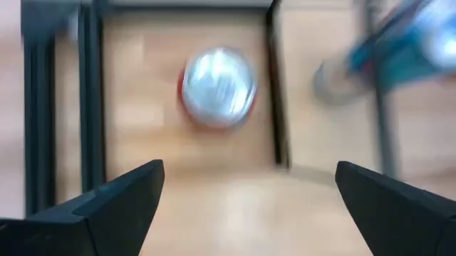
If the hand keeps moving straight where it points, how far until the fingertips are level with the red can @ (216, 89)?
7.0 cm
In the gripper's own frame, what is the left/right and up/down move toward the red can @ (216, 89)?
left: 2.0 cm and up: 2.6 cm
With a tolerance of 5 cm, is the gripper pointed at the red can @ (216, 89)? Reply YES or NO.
YES
